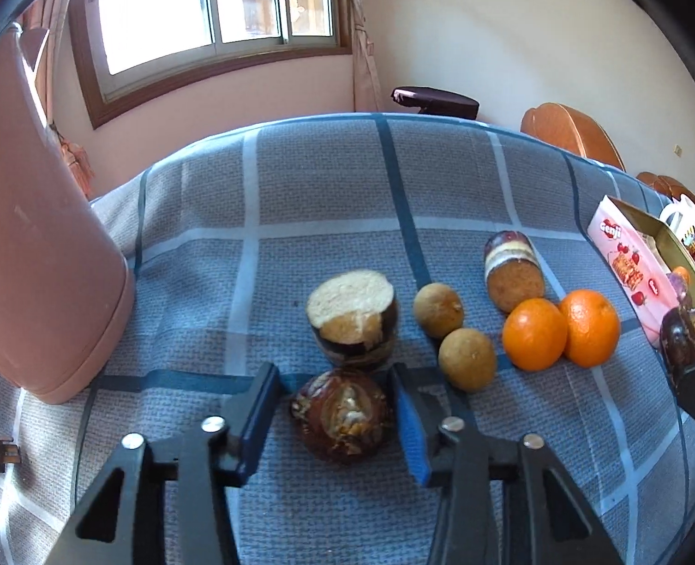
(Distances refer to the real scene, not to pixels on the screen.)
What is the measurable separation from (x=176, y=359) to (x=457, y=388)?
137mm

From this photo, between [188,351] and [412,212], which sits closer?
[188,351]

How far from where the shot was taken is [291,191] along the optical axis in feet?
0.61

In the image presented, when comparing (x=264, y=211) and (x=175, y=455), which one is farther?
(x=264, y=211)

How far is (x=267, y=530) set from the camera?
0.240 ft

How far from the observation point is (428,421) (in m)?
0.08

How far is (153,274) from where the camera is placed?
0.557ft

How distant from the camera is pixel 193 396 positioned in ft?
0.34

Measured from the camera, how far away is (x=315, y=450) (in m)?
0.09

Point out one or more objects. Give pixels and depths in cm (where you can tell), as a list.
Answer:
- dark brown husked fruit (343,417): 9.1 cm
- mug (684,224)
- pink kettle (32,241)

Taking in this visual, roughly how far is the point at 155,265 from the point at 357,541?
210 mm

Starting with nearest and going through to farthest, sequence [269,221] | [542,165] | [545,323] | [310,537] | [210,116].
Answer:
1. [310,537]
2. [545,323]
3. [269,221]
4. [542,165]
5. [210,116]

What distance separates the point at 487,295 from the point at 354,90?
2.26m

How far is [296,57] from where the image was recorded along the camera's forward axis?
1.16 m

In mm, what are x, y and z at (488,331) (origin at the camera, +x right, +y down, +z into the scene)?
(80, 26, 142)

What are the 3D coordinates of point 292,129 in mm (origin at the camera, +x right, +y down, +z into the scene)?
(-42, -122, 197)

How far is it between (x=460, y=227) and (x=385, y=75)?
7.942ft

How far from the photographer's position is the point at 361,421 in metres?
0.09
